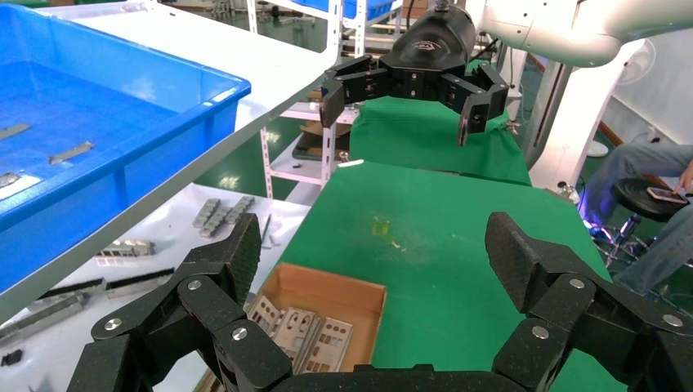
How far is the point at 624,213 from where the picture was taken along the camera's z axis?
218.2cm

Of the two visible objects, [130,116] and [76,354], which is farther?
[76,354]

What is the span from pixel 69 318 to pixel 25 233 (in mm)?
575

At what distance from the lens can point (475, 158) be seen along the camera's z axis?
4.638ft

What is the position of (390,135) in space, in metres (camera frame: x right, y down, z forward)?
(0.173, -0.265, 1.442)

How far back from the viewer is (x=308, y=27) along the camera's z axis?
444.4 centimetres

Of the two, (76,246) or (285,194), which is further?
(285,194)

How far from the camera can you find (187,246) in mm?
828

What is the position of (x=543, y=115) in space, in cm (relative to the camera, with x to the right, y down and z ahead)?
(98.9, -43.1, 178.7)

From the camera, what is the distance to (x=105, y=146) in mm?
370

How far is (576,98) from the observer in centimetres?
165.1

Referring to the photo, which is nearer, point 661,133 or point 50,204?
point 50,204

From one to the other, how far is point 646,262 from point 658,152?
0.610m

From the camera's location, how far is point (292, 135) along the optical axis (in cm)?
277.3

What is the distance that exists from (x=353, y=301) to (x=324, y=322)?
59 millimetres

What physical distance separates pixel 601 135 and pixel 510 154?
9.007ft

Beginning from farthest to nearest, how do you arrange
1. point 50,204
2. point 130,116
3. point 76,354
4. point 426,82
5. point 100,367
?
point 76,354 → point 130,116 → point 426,82 → point 50,204 → point 100,367

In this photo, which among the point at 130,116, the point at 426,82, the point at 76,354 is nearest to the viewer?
the point at 426,82

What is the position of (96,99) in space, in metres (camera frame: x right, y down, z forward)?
(-0.315, -0.127, 0.441)

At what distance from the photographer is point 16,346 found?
613 mm

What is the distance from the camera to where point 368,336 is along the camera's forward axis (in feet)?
1.727

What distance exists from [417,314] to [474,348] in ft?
0.312

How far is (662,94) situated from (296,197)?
2821 mm
